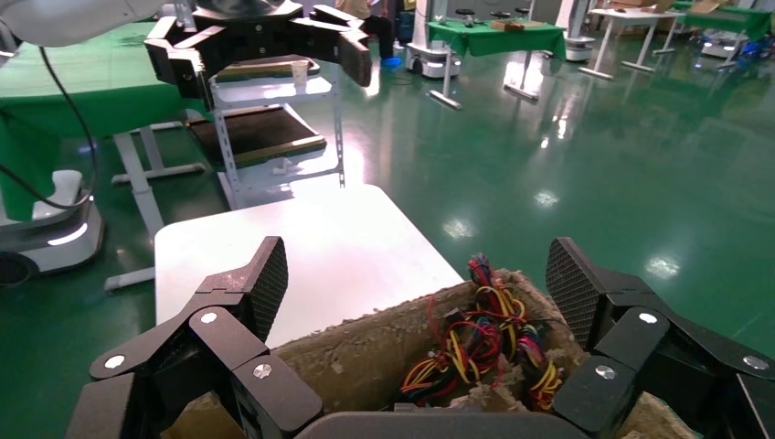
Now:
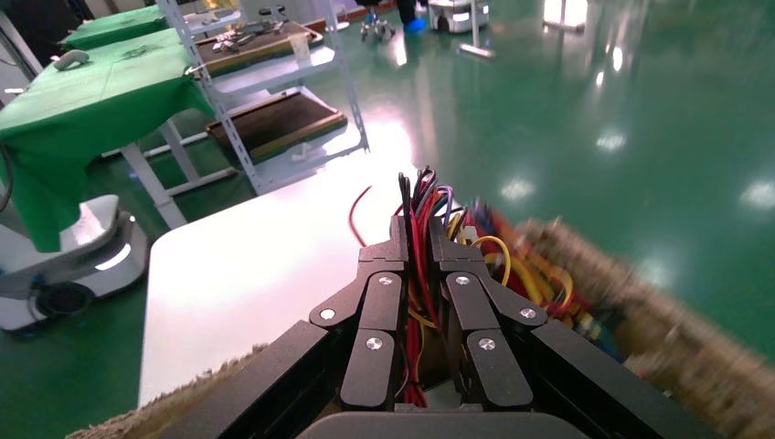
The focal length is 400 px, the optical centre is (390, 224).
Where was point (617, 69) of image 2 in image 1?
[560, 139]
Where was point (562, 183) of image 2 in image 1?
[504, 231]
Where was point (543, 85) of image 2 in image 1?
[498, 141]
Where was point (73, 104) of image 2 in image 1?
[80, 86]
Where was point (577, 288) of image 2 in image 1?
[527, 310]
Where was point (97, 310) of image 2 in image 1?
[37, 285]
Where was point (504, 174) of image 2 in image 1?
[455, 215]
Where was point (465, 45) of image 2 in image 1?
[435, 91]
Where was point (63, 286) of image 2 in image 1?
[6, 256]
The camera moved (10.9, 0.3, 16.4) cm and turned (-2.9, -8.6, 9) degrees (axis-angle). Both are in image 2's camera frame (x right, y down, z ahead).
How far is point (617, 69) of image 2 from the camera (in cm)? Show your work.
In image 1: (560, 139)
Lens distortion: small
Without the rotation = (560, 139) rotated by (2.9, 8.6, -9) degrees = (620, 77)
Shift in y = 77 - 69 = 8 px, too small to triangulate
Estimated depth ≈ 260.6 cm
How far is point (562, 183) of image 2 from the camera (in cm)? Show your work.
In image 1: (504, 231)
Lens distortion: small
Without the rotation = (504, 231) rotated by (2.9, 8.6, -9) degrees = (570, 187)
Shift in x = 570 - 562 = 8 px, too small to triangulate
Estimated depth ≈ 182.8 cm
